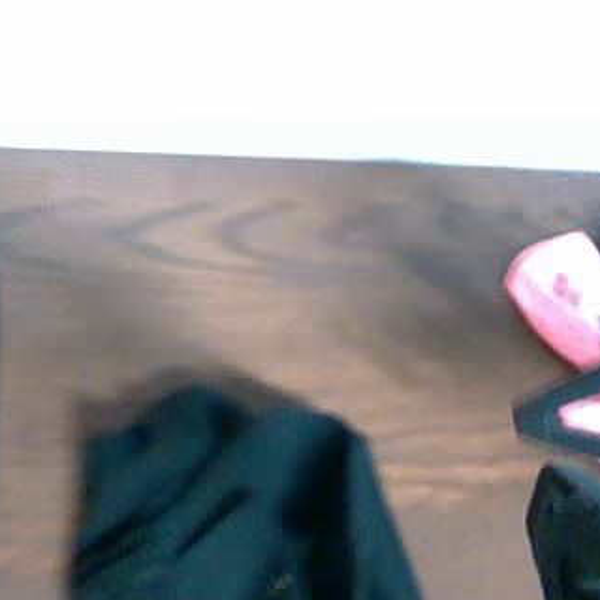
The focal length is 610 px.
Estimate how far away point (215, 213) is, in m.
0.56
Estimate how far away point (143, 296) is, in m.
0.49
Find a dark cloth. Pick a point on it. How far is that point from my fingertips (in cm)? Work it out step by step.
Where the fingertips would meet: at (220, 497), depth ≈ 9.5 cm
Dark cloth: at (236, 531), depth ≈ 35.6 cm
Forward = object depth - fingertip depth = 35.6 - 9.5 = 26.1 cm
Right of the fingertips ≈ 0.6 cm
Down from the fingertips ≈ 11.2 cm
Distance = √(forward² + right² + down²) = √(26.1² + 0.6² + 11.2²) = 28.4 cm
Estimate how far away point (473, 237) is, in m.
0.63
